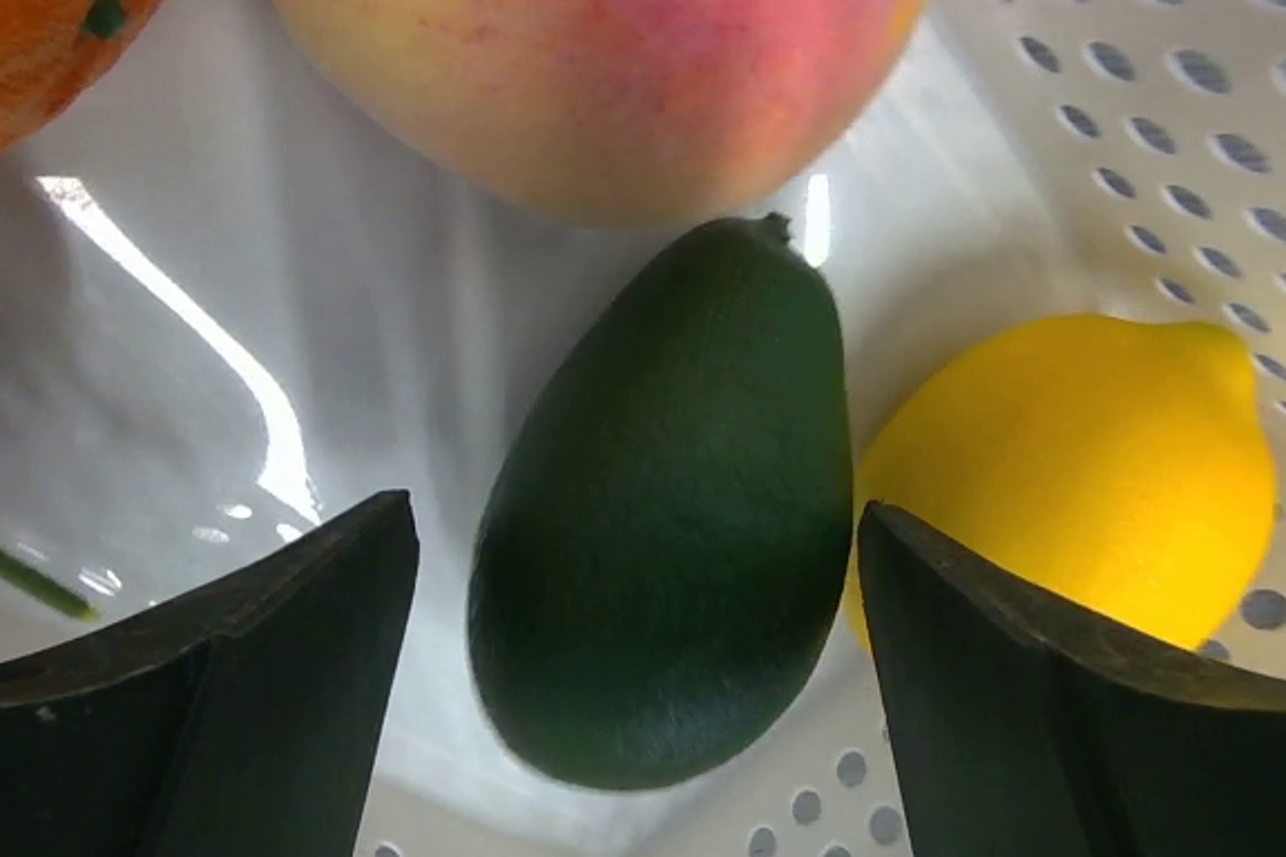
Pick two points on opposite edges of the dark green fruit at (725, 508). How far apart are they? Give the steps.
Real size ≈ 5.5 cm
Edge pixels: (502, 470), (852, 531)
Size in pixels = √((852 - 502)² + (531 - 470)²) = 355 px
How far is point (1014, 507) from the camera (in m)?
0.138
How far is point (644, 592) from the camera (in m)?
0.119
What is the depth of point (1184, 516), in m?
0.134
